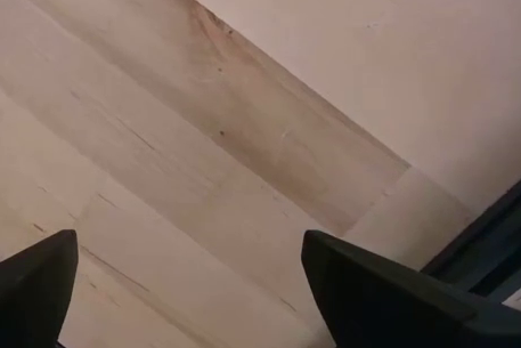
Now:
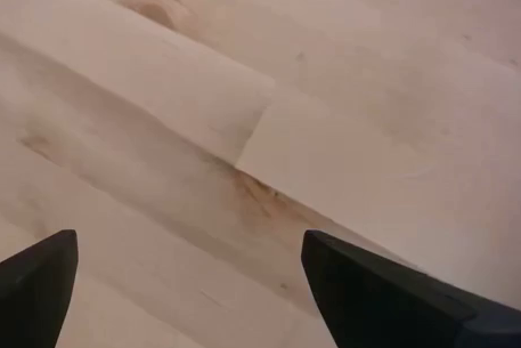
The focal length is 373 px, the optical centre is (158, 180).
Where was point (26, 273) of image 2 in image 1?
on the gripper
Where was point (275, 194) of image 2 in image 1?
[229, 32]
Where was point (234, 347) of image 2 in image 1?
[164, 195]
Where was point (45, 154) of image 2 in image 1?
out of view
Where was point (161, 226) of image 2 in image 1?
[103, 57]
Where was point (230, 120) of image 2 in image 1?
out of view
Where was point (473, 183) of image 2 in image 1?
[434, 37]
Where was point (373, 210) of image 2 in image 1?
[327, 58]
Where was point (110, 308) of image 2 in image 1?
[40, 145]
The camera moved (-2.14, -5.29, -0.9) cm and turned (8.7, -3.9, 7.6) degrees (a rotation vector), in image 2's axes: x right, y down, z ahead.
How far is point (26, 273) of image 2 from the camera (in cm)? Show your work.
In image 1: it moves with the camera, so can't triangulate
Estimated depth ~ 7.6 cm
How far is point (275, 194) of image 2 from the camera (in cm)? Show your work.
In image 1: (229, 32)
Lens distortion: small
Without the rotation = (229, 32) rotated by (-8.7, 3.9, -7.6) degrees = (236, 83)
Disparity in y = 83 - 194 = -111 px
Pixels from centre = 83 - 180 = -97 px
Depth = (focal length * move down - pixels from centre * move ahead) / disparity = (373 * (-5.29) - (-97) * (-0.9)) / (-111) = (-1973.17 - 87.3) / (-111) = -2060.47 / (-111) = 18.6 cm
